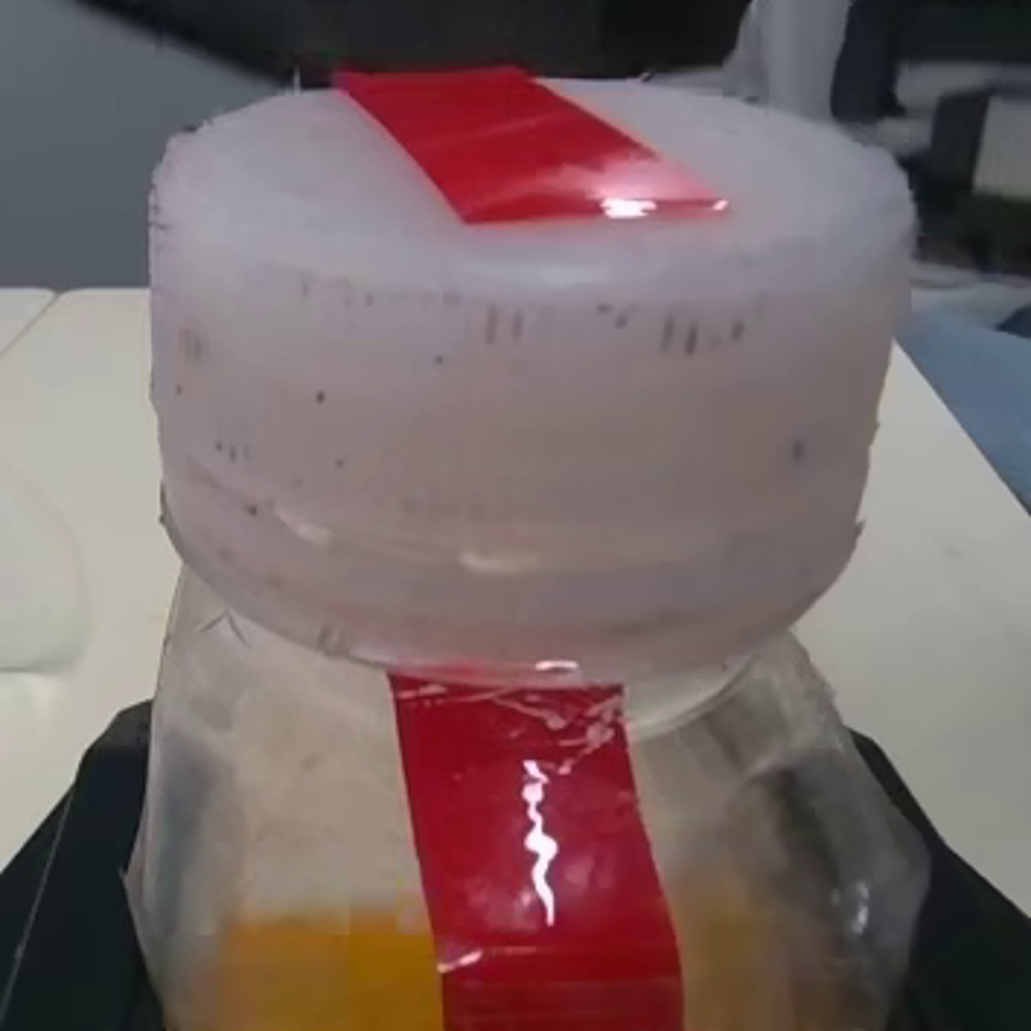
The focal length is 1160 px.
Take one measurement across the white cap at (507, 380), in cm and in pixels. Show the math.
Actual span: about 3.8 cm
Opposite edges: (155, 380), (881, 380)
Span in pixels = 881 - 155 = 726 px
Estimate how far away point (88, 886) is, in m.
0.07
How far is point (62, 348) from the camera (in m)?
0.55
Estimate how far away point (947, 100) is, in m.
0.09
